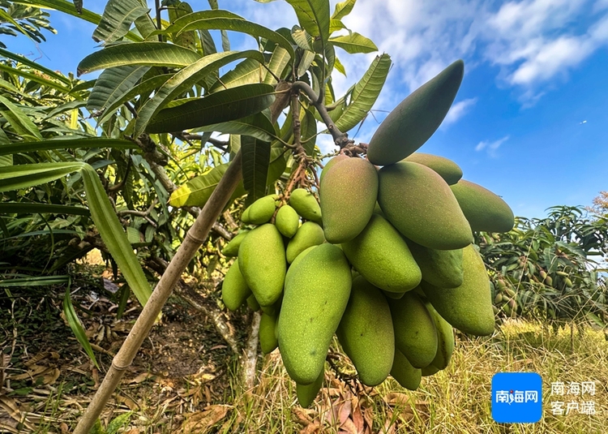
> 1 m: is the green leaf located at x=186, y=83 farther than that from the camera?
No.
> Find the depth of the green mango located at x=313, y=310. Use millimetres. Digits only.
390
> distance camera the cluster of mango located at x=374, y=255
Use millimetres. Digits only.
393
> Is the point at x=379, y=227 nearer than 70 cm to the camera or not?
Yes.
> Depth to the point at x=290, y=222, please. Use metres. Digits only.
0.533
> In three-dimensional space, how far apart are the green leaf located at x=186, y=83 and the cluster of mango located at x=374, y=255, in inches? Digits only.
11.4
